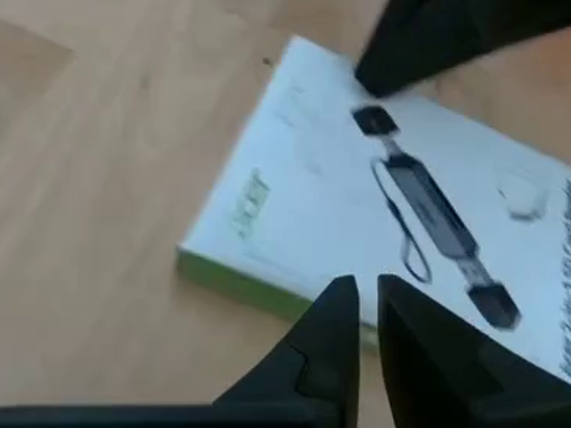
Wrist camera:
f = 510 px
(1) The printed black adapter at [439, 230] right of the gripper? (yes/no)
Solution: Yes
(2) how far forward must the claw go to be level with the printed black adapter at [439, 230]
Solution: 4cm
